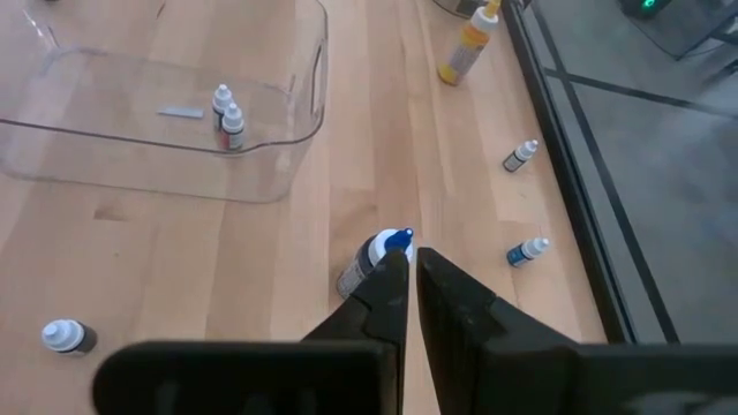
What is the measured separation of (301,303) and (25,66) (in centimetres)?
31.6

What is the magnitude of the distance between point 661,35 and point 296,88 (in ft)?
12.799

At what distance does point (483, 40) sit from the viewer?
432 millimetres

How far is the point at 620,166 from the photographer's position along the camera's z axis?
2.019 meters

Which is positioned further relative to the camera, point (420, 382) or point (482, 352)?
point (420, 382)

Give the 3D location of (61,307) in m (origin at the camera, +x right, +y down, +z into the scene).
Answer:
(-0.205, 0.066, 0.248)

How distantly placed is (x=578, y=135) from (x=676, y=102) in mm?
1164

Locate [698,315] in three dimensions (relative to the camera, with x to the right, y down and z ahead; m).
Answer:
(1.473, 0.480, 1.658)

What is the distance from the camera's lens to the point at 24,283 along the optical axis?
24.9cm

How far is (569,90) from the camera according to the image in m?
2.247

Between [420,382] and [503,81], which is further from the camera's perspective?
[503,81]

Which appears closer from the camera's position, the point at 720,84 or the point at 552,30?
the point at 552,30

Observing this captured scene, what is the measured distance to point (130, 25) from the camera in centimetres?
37.7

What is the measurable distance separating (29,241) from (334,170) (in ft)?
0.785

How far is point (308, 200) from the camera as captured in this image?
342 millimetres

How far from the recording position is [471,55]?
0.449 metres

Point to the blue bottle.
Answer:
[375,259]

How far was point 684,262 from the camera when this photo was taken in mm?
1797
